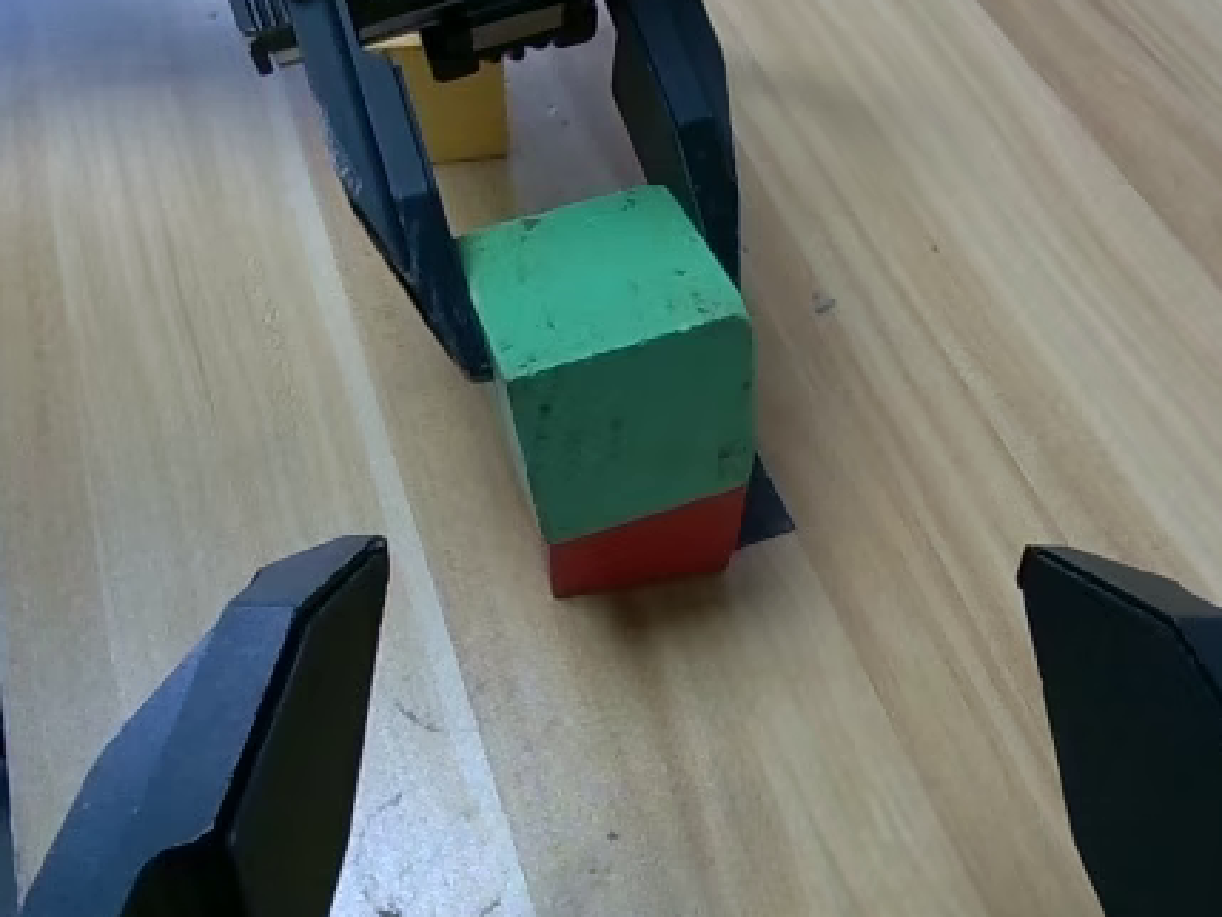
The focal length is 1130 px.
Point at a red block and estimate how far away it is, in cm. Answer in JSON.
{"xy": [650, 545], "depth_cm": 23.1}
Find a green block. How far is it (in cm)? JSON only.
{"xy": [625, 354], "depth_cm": 17.1}
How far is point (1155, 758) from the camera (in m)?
0.100
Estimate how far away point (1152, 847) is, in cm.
10.0
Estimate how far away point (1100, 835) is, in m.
0.110
